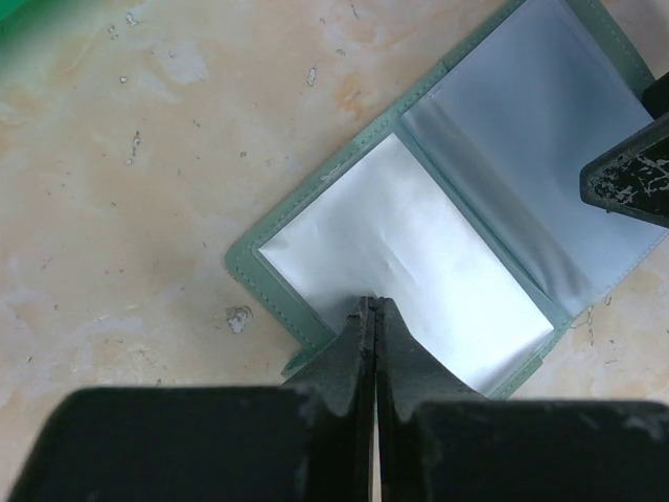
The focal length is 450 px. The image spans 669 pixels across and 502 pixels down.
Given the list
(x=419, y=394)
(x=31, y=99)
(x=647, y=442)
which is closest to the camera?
(x=647, y=442)

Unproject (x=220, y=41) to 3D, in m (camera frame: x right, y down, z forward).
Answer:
(-0.037, -0.069, 0.151)

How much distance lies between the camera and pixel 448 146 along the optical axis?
0.15 metres

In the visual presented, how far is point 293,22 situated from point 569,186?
0.366 ft

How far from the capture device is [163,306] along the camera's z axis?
15.3 cm

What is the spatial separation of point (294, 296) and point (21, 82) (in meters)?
0.11

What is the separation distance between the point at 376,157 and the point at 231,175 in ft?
0.16

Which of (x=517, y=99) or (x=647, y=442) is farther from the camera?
(x=517, y=99)

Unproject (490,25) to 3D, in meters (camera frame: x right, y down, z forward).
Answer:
(0.056, -0.081, 0.156)

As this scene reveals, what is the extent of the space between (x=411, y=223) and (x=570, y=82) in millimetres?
78

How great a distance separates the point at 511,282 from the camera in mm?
158

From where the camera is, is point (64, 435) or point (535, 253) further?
point (535, 253)

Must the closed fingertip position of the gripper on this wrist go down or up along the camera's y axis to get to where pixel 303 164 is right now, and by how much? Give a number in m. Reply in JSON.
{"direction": "up", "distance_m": 0.048}

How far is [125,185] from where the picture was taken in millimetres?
151

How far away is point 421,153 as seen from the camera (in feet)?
0.51

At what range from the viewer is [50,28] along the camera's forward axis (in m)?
0.15

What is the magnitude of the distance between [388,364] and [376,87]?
103mm

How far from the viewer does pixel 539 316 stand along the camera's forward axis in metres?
0.16

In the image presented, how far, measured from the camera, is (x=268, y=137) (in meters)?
0.15

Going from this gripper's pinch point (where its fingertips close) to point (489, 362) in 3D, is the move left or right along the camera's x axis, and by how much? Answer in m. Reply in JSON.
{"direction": "right", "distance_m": 0.043}

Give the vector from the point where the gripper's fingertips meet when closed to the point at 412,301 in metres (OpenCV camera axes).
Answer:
(0.014, -0.002, 0.009)

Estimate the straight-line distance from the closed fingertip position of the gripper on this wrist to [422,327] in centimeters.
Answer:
2.1

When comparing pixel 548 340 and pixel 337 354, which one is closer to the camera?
pixel 337 354

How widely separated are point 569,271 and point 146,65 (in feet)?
0.53

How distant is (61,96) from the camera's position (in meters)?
0.15

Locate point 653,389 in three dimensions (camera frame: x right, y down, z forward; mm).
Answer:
(127, 55, 167)

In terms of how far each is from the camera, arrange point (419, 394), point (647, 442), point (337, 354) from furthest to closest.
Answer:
point (337, 354) → point (419, 394) → point (647, 442)
